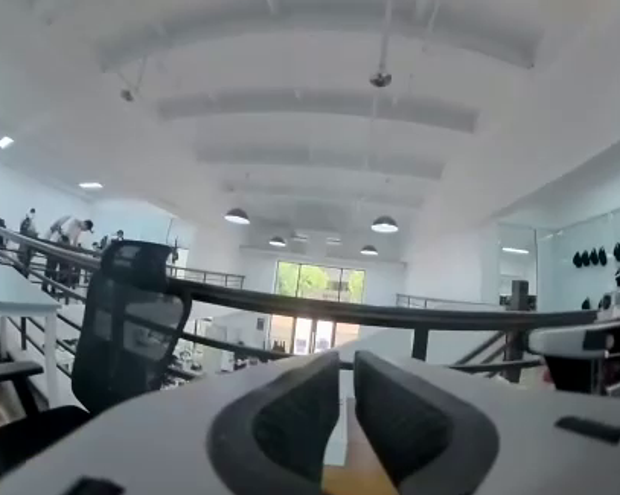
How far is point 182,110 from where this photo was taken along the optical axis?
352.3 cm

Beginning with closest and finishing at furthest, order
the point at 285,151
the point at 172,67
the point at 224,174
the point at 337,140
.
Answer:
1. the point at 172,67
2. the point at 337,140
3. the point at 285,151
4. the point at 224,174

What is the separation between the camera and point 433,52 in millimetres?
1900

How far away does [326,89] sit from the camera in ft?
9.62

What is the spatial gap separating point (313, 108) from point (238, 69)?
1232 mm

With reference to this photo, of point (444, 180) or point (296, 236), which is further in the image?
point (296, 236)

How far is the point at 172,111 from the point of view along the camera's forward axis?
140.04 inches

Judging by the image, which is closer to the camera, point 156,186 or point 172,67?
point 172,67

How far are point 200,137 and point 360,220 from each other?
4292mm

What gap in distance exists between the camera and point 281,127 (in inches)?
153.28

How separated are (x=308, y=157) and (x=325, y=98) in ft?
5.13

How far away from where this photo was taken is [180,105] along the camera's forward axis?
3498mm

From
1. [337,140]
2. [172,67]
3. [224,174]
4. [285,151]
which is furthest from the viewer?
[224,174]

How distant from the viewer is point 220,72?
2.75 meters

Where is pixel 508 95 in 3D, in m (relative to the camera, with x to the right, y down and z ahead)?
(2.590, -2.076, 2.030)

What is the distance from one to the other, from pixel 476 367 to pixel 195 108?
4.80 m

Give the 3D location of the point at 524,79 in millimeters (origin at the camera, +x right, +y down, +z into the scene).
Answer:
(2504, -2044, 1634)

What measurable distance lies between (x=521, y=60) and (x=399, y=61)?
1440mm

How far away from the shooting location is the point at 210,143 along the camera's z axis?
4.64 meters

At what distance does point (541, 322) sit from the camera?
0.68m

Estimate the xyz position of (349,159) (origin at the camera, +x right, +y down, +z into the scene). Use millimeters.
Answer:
(793, -1842, 4509)

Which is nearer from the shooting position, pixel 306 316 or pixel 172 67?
pixel 306 316

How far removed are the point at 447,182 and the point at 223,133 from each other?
15.222 feet
